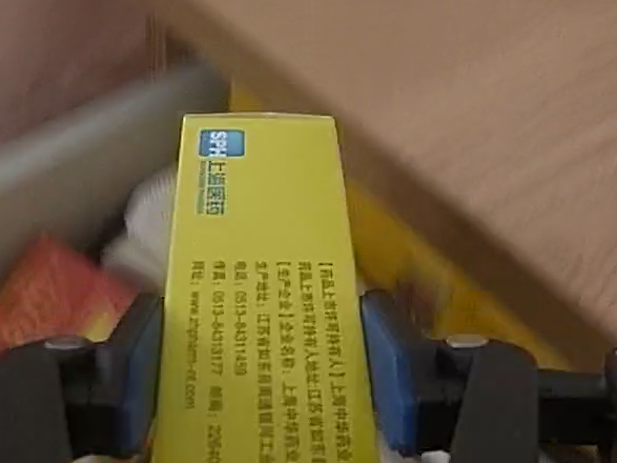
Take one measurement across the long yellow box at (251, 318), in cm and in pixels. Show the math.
True span ≈ 3.1 cm
Edge pixels: (163, 318), (360, 318)
Apparent span = 360 - 163 = 197 px
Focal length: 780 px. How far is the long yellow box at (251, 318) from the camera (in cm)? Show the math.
Depth = focal length * true span / apparent span = 780 * 3.1 / 197 = 12.3 cm
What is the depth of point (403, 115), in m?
0.23
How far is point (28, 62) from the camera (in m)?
0.42
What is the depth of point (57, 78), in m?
0.44
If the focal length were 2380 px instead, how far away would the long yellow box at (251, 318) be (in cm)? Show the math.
Depth = focal length * true span / apparent span = 2380 * 3.1 / 197 = 37.5 cm
